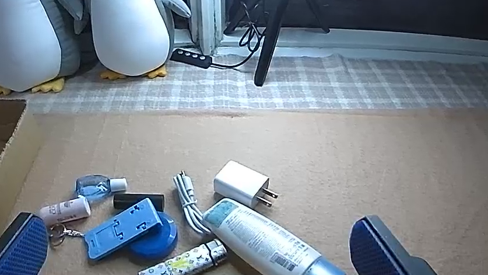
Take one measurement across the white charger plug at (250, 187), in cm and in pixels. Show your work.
True size ≈ 7.0 cm
Edges: (216, 174), (276, 198)
Size in pixels = √((276 − 216)² + (198 − 174)²) = 65 px
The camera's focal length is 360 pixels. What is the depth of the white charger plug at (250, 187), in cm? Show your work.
Depth = focal length × true size ÷ size in pixels = 360 × 7.0 ÷ 65 = 38.8 cm
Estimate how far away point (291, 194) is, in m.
0.372
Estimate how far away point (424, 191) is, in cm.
35.3
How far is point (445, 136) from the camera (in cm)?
41.7
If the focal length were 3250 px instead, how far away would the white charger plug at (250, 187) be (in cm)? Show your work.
Depth = focal length × true size ÷ size in pixels = 3250 × 7.0 ÷ 65 = 350.0 cm
